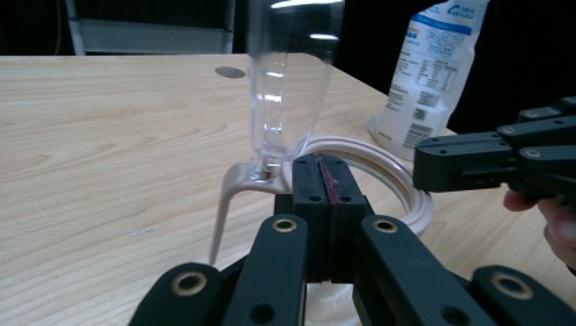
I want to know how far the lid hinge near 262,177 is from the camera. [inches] 5.3 in
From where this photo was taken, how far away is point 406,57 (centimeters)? 32.3 cm
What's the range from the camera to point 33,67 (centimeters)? 36.0 cm
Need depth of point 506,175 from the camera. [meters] 0.135 m
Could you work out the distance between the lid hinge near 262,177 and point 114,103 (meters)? 0.281 m
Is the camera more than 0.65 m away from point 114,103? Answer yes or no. no
